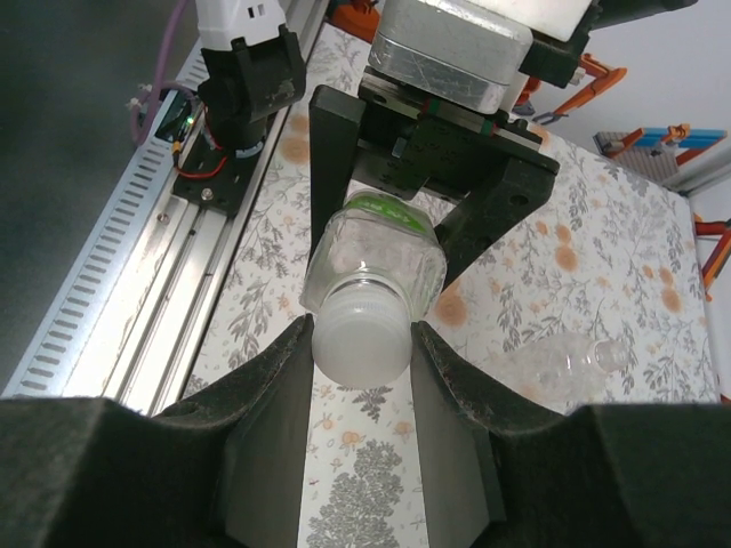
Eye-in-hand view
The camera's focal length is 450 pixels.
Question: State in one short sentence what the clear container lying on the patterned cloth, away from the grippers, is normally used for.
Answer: It is a bottle, normally used for holding liquids.

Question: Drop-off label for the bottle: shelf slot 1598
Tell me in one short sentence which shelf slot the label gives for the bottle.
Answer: The label gives shelf slot 1598 for the bottle.

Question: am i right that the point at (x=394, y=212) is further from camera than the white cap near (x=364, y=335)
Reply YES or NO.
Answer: YES

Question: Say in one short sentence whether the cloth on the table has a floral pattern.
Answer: Yes, the cloth has a floral pattern.

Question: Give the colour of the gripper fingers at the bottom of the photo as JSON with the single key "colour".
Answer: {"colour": "black"}

